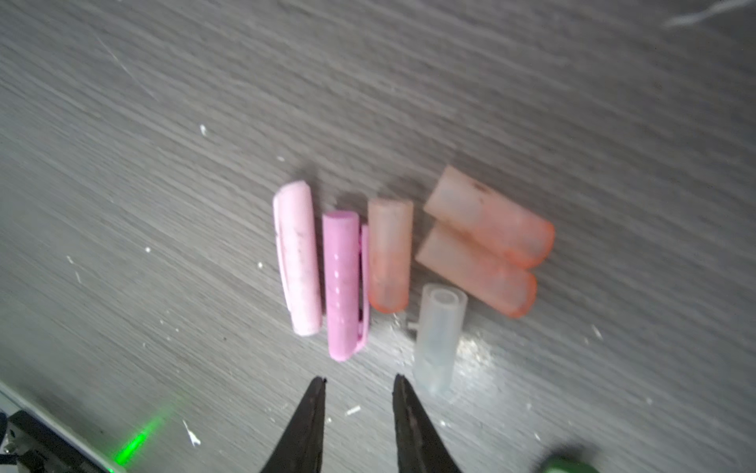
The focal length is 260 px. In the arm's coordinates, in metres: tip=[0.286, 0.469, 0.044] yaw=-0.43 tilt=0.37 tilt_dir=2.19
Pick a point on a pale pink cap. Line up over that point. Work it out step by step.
Pale pink cap: at (296, 258)
Spot straight below the gripper: (377, 346)
Gap right in the picture ≈ -0.028 m
Gap up in the picture ≈ 0.040 m
Picture right, in the arm's axes = (cos(yaw), sin(yaw)) = (cos(-0.43), sin(-0.43)) = (0.909, -0.417)
Picture up, in the arm's axes = (-sin(yaw), cos(yaw)) = (0.417, 0.909)
Move = gap right * picture right + gap up * picture up = -0.028 * (0.909, -0.417) + 0.040 * (0.417, 0.909) = (-0.009, 0.048) m
Goal = tip + move = (0.286, 0.469) + (-0.009, 0.048) = (0.277, 0.517) m
Length of the move = sqrt((-0.009)^2 + 0.048^2) = 0.049 m
Lined up before moving (within 0.02 m)? 0.049 >= 0.02, so no
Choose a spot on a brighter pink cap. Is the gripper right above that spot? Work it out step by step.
Brighter pink cap: at (341, 287)
Spot straight below the gripper: (377, 346)
Gap right in the picture ≈ -0.011 m
Gap up in the picture ≈ 0.031 m
Picture right, in the arm's axes = (cos(yaw), sin(yaw)) = (cos(-0.43), sin(-0.43)) = (0.909, -0.417)
Picture up, in the arm's axes = (-sin(yaw), cos(yaw)) = (0.417, 0.909)
Move = gap right * picture right + gap up * picture up = -0.011 * (0.909, -0.417) + 0.031 * (0.417, 0.909) = (0.003, 0.033) m
Goal = tip + move = (0.286, 0.469) + (0.003, 0.033) = (0.289, 0.502) m
Length of the move = sqrt(0.003^2 + 0.033^2) = 0.033 m
Lined up (within 0.02 m)? 0.033 >= 0.02, so no
